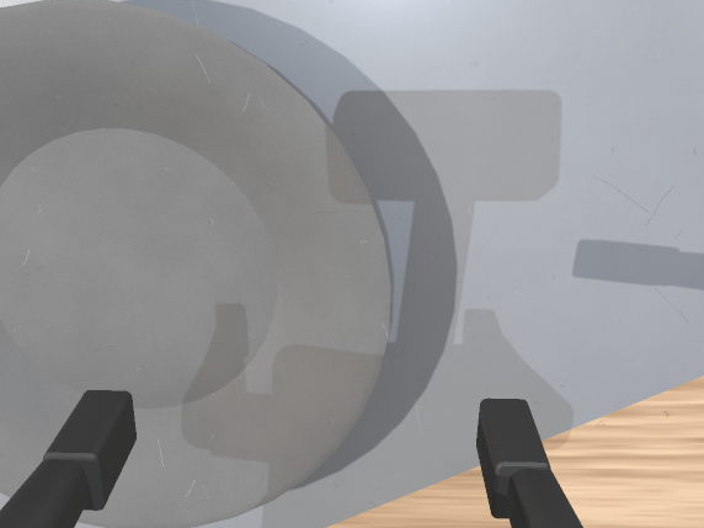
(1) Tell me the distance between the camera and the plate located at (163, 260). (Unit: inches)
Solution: About 9.7 in.
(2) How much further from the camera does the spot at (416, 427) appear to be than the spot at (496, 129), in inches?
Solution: About 1.5 in.
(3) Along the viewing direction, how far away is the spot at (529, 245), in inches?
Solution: About 9.4 in.
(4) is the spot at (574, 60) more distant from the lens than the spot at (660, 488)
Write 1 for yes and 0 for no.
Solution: 0
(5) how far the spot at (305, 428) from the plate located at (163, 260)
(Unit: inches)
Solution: About 2.9 in.
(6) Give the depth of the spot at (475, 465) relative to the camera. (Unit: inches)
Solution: About 10.6 in.
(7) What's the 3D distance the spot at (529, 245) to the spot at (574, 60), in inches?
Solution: About 2.3 in.
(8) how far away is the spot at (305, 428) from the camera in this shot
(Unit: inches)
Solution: About 9.8 in.
